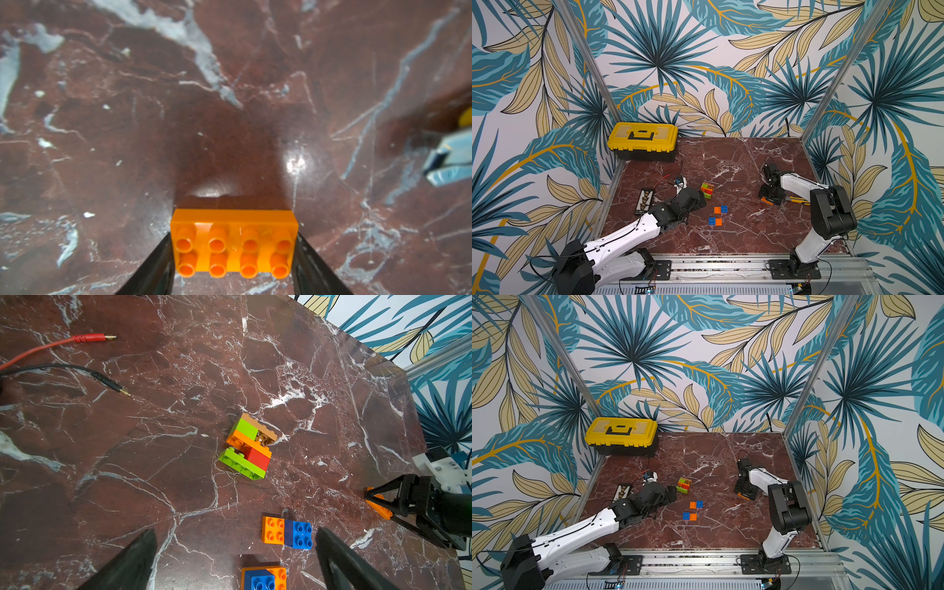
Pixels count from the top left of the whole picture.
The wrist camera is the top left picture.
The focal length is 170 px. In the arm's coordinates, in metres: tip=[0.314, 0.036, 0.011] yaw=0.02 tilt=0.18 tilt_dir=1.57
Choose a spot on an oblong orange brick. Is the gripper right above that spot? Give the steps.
Oblong orange brick: at (233, 244)
Where the gripper would land: (232, 239)
Offset right in the image: about 0.000 m
Offset up in the image: about 0.004 m
Image right, in the arm's axes = (cos(yaw), sin(yaw)) = (cos(0.02), sin(0.02)) = (1.000, 0.020)
Image up, in the arm's axes = (-sin(yaw), cos(yaw)) = (-0.020, 1.000)
Move = offset right * image right + offset up * image up = 0.000 * (1.000, 0.020) + 0.004 * (-0.020, 1.000) = (0.000, 0.004) m
New position = tip + move = (0.314, 0.036) + (0.000, 0.004) = (0.314, 0.040) m
Length of the move = sqrt(0.000^2 + 0.004^2) = 0.004 m
Lined up (within 0.02 m)? 0.004 < 0.02, so yes
